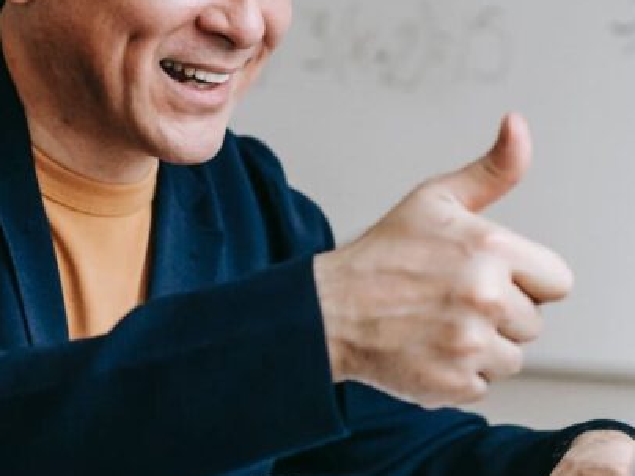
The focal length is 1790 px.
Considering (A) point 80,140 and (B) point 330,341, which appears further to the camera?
(A) point 80,140

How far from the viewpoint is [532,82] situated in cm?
247

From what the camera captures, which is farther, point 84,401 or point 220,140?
point 220,140

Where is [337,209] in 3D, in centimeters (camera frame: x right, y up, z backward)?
(3, 4, -264)

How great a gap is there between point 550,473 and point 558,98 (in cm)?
128

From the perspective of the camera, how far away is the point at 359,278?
0.82m

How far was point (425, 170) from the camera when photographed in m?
2.57

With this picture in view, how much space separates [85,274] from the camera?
1441 millimetres

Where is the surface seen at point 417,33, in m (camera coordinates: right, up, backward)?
(0.14, 0.29, -2.58)

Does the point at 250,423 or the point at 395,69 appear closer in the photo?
the point at 250,423

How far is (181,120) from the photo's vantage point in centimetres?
143

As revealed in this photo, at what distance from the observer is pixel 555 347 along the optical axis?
2443 mm

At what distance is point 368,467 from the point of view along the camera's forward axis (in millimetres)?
1441

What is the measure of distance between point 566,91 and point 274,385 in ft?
5.49

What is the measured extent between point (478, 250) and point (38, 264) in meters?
0.56

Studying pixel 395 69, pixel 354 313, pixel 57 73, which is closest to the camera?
pixel 354 313

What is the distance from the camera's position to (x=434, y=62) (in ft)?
8.41

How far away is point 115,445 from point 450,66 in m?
1.75

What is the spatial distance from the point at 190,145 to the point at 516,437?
35cm

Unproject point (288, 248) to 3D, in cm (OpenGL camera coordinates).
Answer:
(-3, -1, -158)

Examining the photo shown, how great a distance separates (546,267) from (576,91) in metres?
1.64

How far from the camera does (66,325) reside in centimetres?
131

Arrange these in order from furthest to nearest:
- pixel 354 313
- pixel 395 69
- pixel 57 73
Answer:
1. pixel 395 69
2. pixel 57 73
3. pixel 354 313
